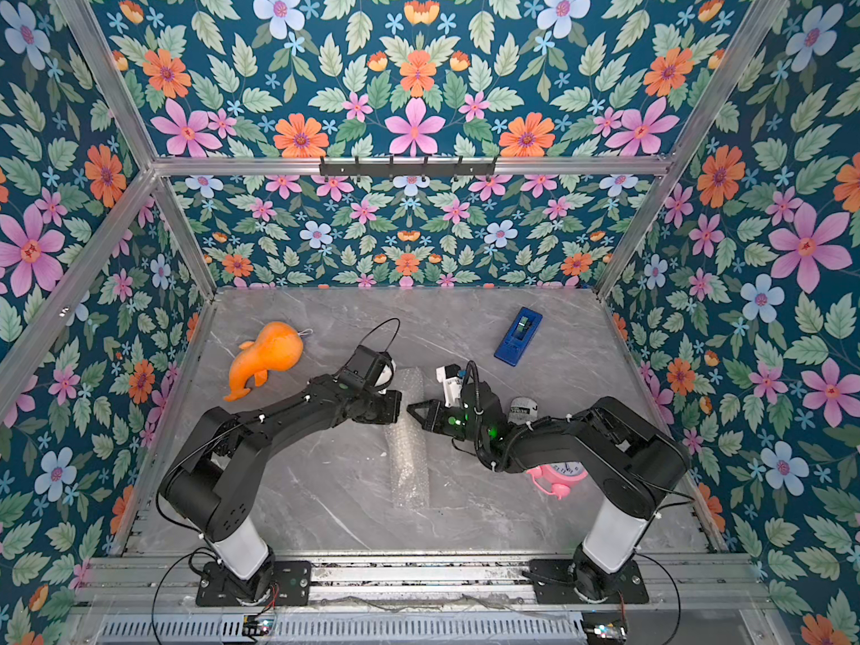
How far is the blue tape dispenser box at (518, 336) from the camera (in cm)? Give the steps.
Edge pixels: (504, 362), (533, 309)
Actual span ~ 16.4 cm
Span in pixels = sqrt((533 - 504)**2 + (362 - 309)**2) = 60 px
Focal length ~ 410 px
Distance = focal length * actual span / span in pixels = 410 * 16.4 / 60 = 112.1 cm
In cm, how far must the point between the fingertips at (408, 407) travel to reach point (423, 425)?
9.5
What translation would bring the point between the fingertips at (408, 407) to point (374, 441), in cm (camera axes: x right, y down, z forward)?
-7.7, 7.8, 1.2
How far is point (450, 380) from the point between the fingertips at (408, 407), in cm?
12.0
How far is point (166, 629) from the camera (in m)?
0.714
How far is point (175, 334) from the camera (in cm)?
110.6
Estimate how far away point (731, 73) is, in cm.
78.7
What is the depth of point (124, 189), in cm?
88.3
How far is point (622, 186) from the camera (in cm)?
101.1
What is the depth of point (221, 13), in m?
0.733
